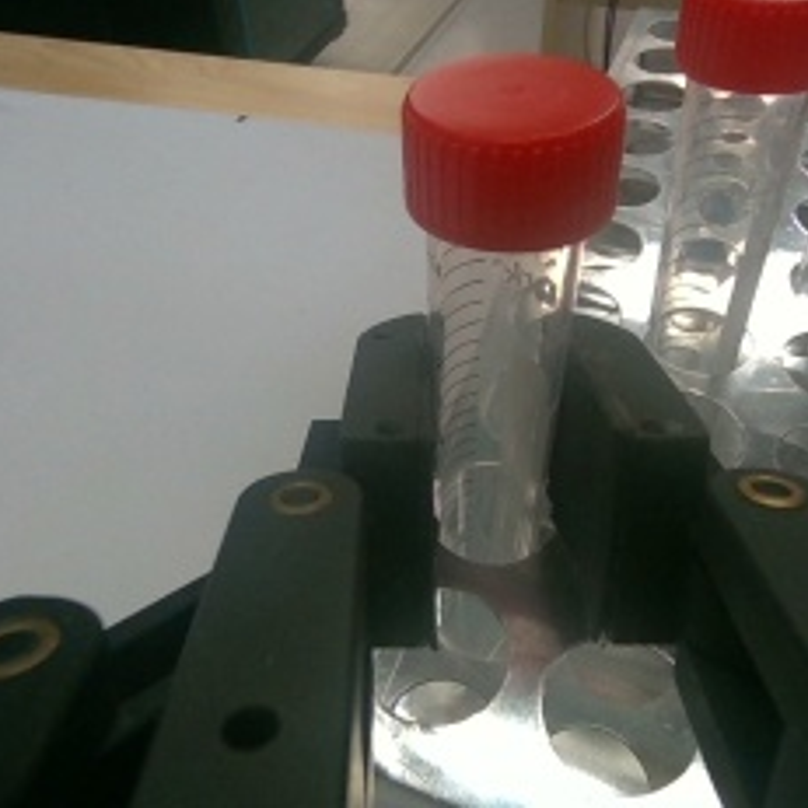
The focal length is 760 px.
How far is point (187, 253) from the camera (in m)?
0.279
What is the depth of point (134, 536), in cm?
19.6
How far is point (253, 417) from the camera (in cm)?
22.3
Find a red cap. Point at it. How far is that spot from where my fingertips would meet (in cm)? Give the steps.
Where the fingertips would meet: pixel (496, 432), depth ≈ 11.2 cm
Red cap: pixel (512, 117), depth ≈ 6.2 cm
Forward = object depth - fingertip depth = 6.2 - 11.2 = -5.0 cm
Right of the fingertips ≈ -0.3 cm
Down from the fingertips ≈ -2.9 cm
Total distance = √(forward² + right² + down²) = √((-5.0)² + (-0.3)² + (-2.9)²) = 5.8 cm
